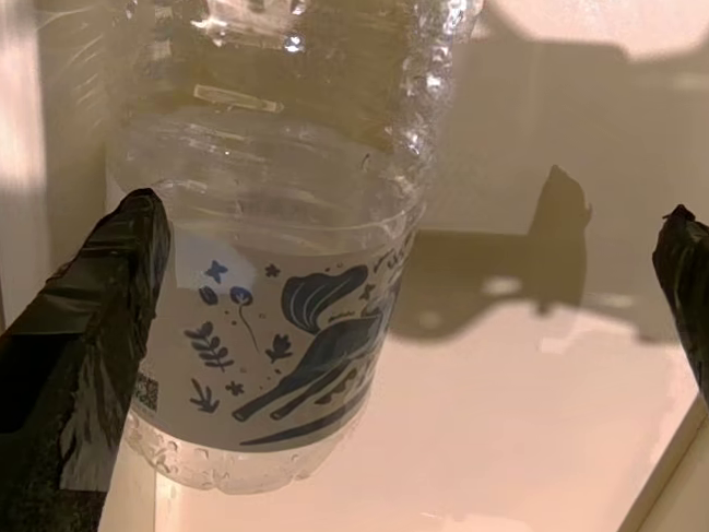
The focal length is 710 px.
what depth is point (688, 410) at
In inches, please. Reply in plain English.
Answer:
Point (688, 410) lies at roughly 9.7 in from the camera.
Estimate depth: point (448, 168). In inches, please. Reply in plain English.
Answer:
The photo places point (448, 168) at a depth of 7.8 in.
Depth-wise, point (544, 266) or point (557, 79): which comes first? Reply in plain English.
Answer:
Looking at point (544, 266) and point (557, 79), the camera sits closer to point (557, 79).
What is the distance between the camera and point (235, 284) in inches? Reply in plain English.
Answer:
From the lens, point (235, 284) is about 5.6 in away.
depth of point (503, 32)
In inches, please. Reply in plain English.
Answer:
The photo places point (503, 32) at a depth of 6.9 in.
Estimate the true distance between point (544, 266) and point (688, 410). In inches, please. Reply in plain English.
Answer:
Measured point to point, point (544, 266) and point (688, 410) are 3.2 in apart.
Quick one: depth of point (409, 315) in inches? Reply in plain English.
Answer:
Point (409, 315) sits 9.0 in from the camera.
